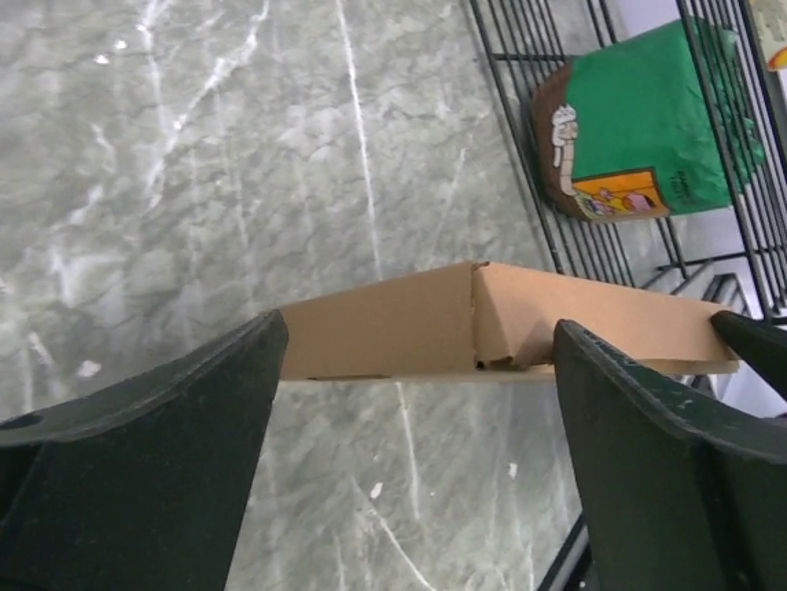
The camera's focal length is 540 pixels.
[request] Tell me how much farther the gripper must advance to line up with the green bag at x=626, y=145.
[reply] Approximately 7.5 in.
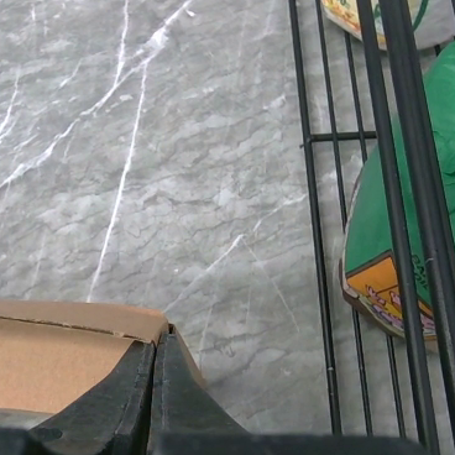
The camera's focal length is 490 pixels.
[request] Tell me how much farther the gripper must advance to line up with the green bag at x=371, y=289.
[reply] Approximately 2.4 in.
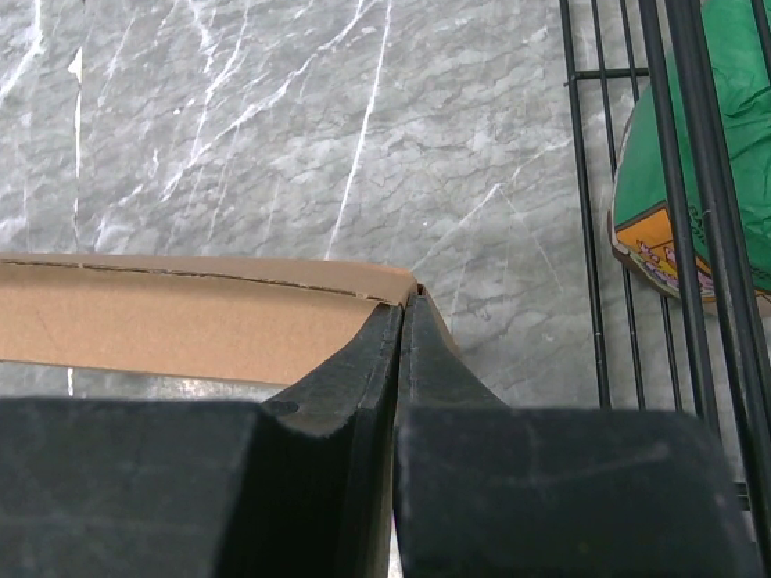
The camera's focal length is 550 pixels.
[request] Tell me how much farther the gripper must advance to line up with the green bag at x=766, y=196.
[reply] Approximately 1.2 in.
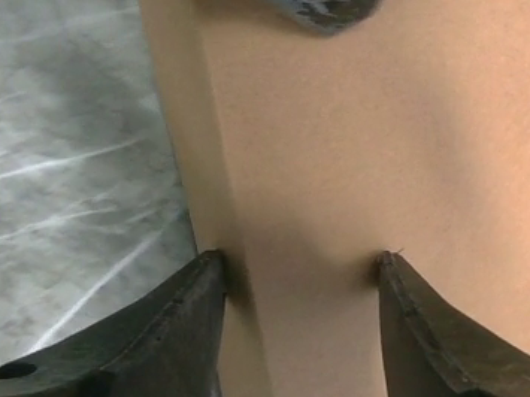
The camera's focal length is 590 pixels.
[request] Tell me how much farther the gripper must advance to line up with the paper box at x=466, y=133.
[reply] Approximately 0.9 in.
